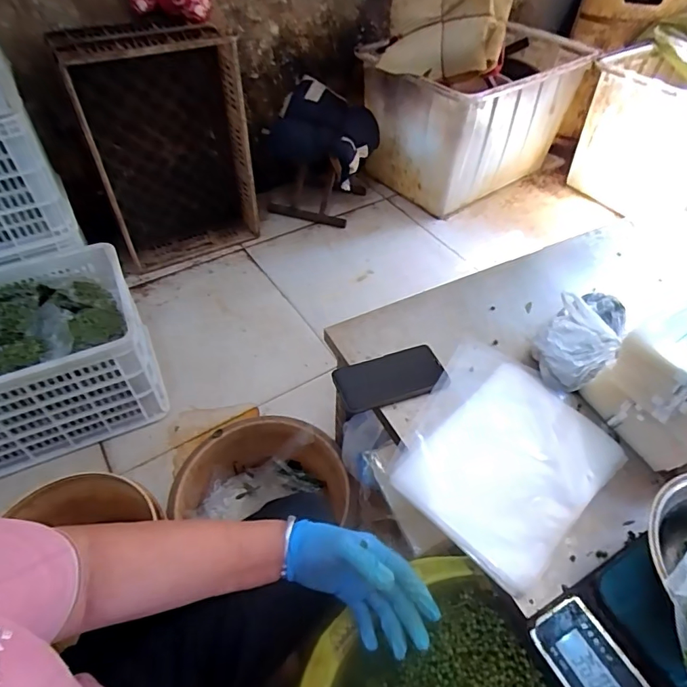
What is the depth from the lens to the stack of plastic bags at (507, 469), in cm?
57.5
